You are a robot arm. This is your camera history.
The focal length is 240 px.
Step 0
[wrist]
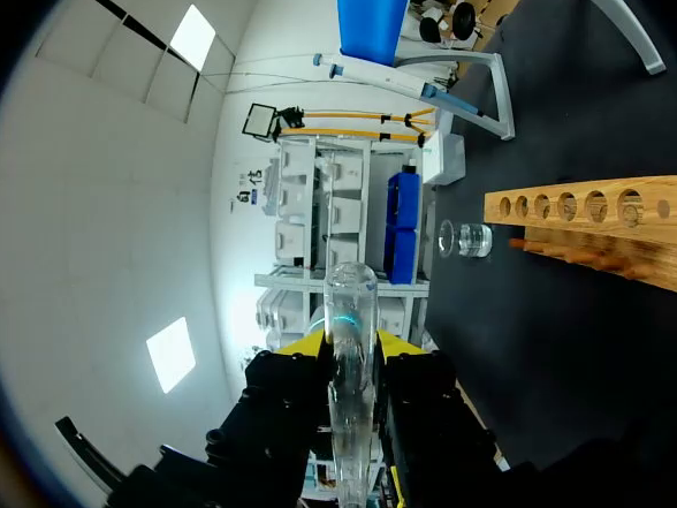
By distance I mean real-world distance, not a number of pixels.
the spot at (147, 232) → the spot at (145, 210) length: 0.18m.
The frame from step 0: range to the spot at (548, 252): 0.15m.
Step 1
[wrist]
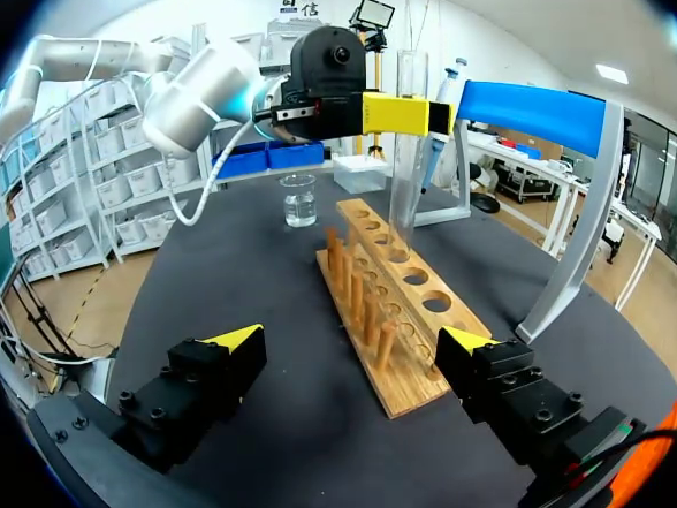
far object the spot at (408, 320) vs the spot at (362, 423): The spot at (408, 320).
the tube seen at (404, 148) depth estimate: 0.15m.
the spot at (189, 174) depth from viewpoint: 1.61m.
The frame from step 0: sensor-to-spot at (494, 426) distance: 0.26m.
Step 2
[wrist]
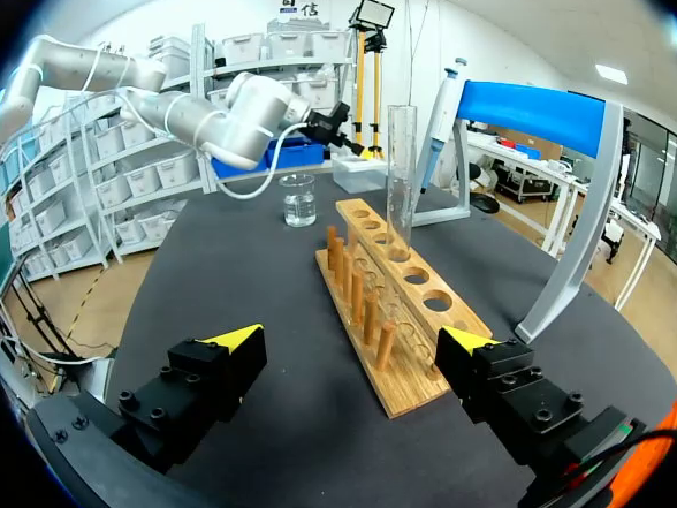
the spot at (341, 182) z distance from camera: 0.61m.
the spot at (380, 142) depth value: 2.35m.
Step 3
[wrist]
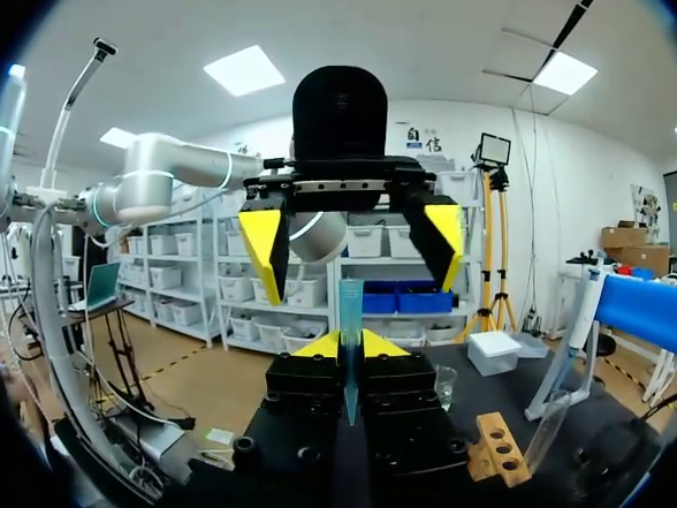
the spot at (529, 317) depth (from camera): 1.93m.
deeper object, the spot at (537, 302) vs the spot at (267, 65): The spot at (537, 302).
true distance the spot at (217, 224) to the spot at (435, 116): 2.50m.
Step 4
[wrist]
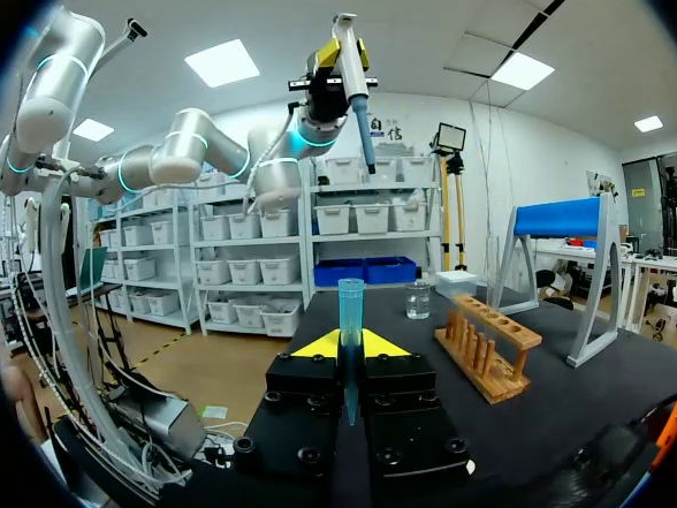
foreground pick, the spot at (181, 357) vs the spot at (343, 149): The spot at (181, 357).
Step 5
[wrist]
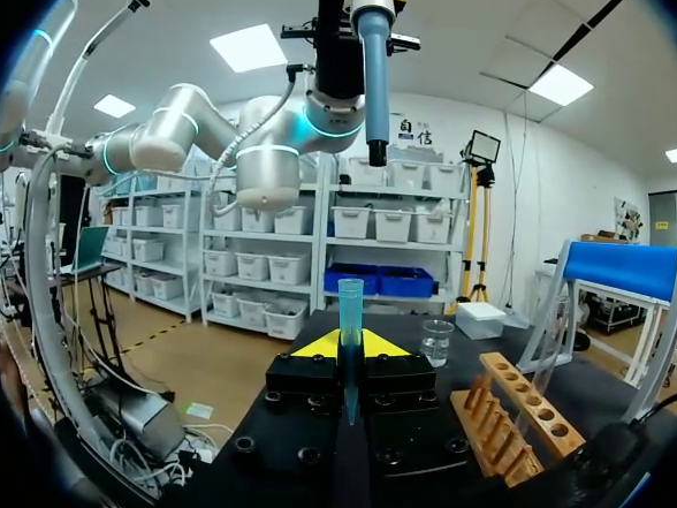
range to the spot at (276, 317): 1.86m.
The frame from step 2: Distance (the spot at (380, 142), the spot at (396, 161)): 2.49m.
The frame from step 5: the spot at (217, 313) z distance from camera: 2.20m.
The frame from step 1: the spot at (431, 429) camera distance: 0.15m.
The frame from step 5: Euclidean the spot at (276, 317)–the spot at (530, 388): 1.86m.
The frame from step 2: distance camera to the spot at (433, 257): 0.35m.
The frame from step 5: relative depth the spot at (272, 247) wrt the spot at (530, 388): 2.28m.
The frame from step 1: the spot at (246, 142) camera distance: 2.01m.
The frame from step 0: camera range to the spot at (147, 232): 1.54m.
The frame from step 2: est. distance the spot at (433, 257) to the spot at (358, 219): 0.15m.
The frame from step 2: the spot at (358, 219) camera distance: 0.27m.
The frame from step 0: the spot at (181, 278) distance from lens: 2.04m.
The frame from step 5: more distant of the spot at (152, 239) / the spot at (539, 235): The spot at (152, 239).
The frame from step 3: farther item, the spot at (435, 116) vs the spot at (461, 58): The spot at (435, 116).
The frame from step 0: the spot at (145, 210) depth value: 1.48m.
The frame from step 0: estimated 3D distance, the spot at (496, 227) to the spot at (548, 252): 0.22m.
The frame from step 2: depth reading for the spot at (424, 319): 0.15m.
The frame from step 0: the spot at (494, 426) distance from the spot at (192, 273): 2.67m.
